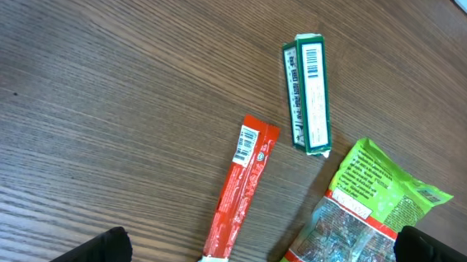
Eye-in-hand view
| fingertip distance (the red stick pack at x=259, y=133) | 15 centimeters. |
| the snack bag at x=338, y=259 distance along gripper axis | 12 centimeters. |
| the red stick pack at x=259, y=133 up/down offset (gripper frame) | Down: 2 centimeters. |
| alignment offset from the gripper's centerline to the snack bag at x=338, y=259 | Right: 8 centimeters, down: 15 centimeters. |
